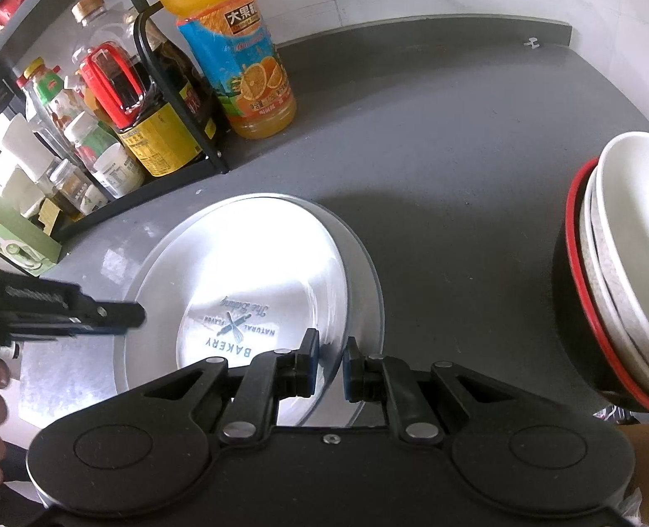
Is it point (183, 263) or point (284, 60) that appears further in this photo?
point (284, 60)

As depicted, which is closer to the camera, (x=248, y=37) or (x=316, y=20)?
(x=248, y=37)

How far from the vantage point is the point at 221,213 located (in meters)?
0.20

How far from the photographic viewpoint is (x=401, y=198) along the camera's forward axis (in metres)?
0.25

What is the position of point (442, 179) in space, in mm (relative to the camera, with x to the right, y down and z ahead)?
(103, -74, 251)

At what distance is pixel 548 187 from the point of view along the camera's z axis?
22.1cm

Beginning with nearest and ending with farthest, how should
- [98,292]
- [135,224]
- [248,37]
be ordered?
[248,37]
[98,292]
[135,224]

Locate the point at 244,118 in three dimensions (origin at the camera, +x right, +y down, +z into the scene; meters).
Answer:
(-0.090, -0.161, 0.307)

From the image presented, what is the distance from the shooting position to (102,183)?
0.32 meters

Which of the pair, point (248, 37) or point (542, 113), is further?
point (542, 113)

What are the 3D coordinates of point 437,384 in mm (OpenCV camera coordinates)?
(31, 33, 76)

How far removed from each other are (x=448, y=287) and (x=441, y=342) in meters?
0.04

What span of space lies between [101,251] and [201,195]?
0.17m

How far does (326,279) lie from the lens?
0.17m

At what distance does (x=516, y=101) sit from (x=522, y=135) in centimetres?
6.8

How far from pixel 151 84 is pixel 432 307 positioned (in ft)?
1.08

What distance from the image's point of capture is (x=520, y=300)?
189 mm

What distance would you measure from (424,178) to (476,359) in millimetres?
159

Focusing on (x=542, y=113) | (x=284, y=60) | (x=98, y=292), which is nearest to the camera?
(x=542, y=113)

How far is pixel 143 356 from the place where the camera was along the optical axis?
180 millimetres

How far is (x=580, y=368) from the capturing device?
152mm

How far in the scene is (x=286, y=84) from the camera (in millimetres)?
309

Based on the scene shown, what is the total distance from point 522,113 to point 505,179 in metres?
0.12
